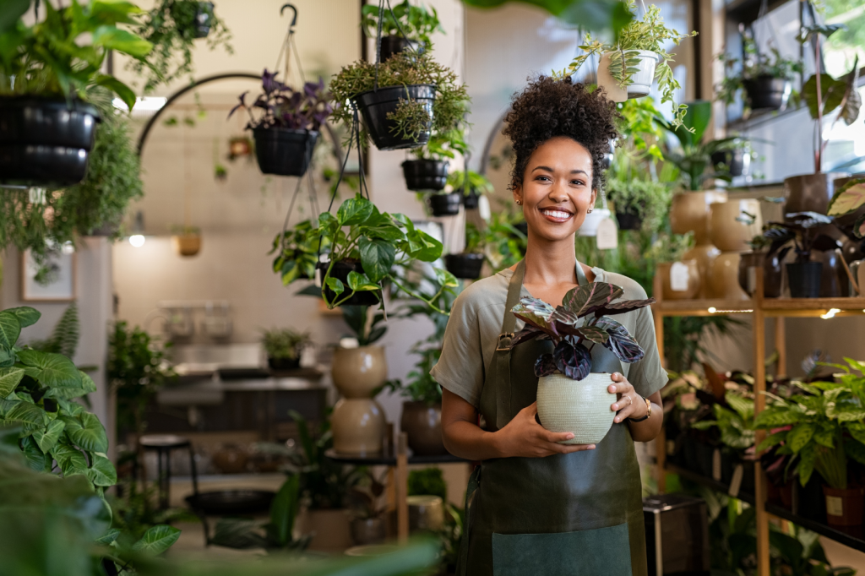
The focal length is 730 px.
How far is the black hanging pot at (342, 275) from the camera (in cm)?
197.5
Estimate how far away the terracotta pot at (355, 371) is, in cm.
311.7
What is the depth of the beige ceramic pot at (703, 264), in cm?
290.8
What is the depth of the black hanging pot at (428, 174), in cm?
257.8
